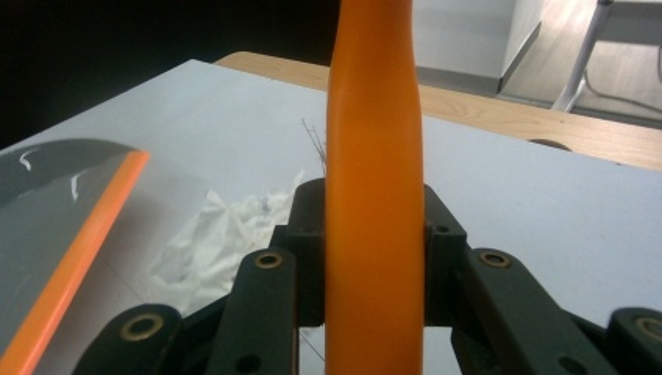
- Depth to the spot at pixel (628, 222), please. [centimetres] Number only.
= 23.5
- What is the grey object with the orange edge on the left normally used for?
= It looks like a dustpan, which is normally used for collecting swept-up dirt and debris.
- Is the spot at pixel (537, 225) farther from the camera than the scraps seen at (214, 235), or is it the other way around?
= spot at pixel (537, 225)
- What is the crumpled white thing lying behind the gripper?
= It looks like a crumpled piece of paper or tissue.
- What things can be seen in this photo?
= Black gripper fingers, orange handle, grey dustpan-like object with orange edge, crumpled white paper or tissue, thin dark strands, white tabletop, wooden edge, metal leg, floor
- Find the distance between the spot at pixel (537, 225) and the scraps seen at (214, 235). [centimetres] Number only.
= 22.3
